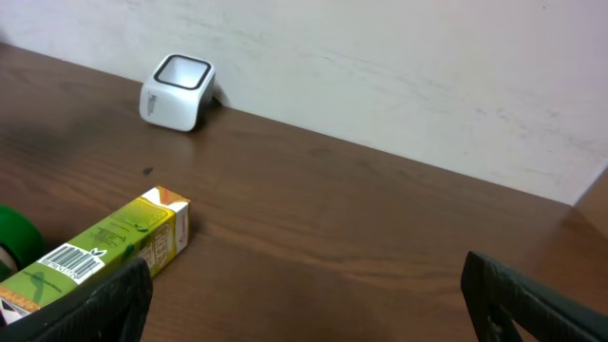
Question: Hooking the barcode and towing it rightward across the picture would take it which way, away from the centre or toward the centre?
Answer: Toward the centre

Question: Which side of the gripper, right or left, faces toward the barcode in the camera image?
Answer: Left

